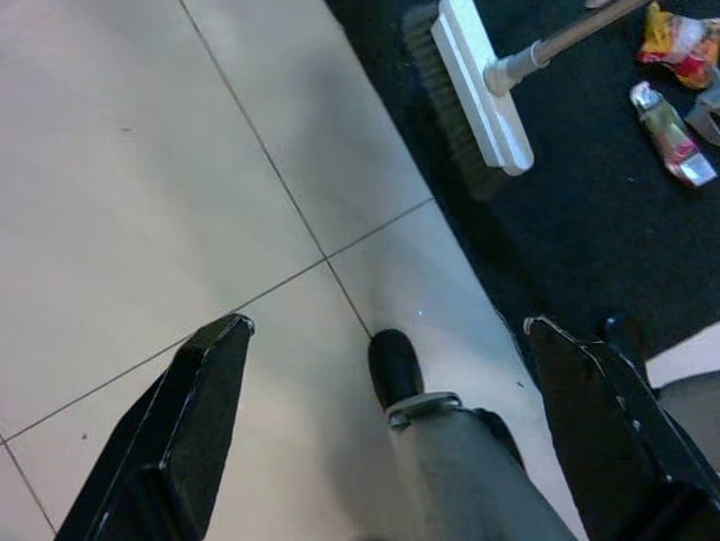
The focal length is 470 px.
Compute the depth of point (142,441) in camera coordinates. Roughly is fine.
70mm
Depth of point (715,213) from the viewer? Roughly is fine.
629mm
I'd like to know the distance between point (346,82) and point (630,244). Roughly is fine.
453mm
